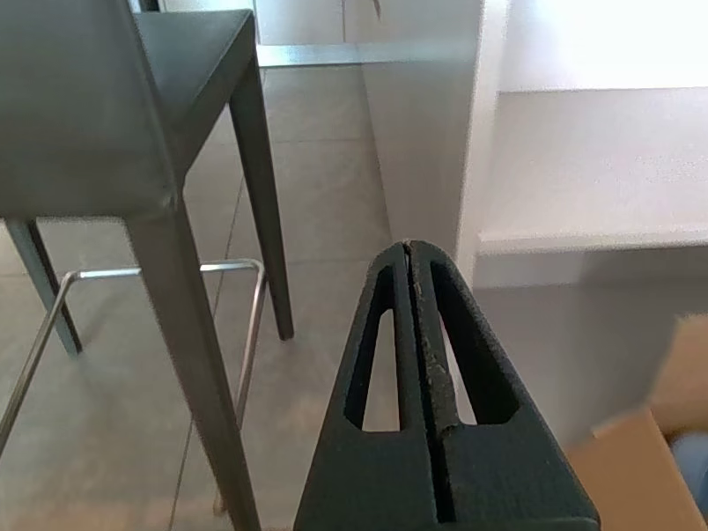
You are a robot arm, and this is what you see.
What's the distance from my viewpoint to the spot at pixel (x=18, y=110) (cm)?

35.4 cm.

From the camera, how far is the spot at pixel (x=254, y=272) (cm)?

118.8 cm.

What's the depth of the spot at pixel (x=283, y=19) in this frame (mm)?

2067 mm.

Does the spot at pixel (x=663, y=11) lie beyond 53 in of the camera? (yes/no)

No.

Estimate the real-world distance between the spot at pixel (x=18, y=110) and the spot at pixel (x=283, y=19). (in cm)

188.7 cm.

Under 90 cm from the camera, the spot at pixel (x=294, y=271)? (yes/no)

No.

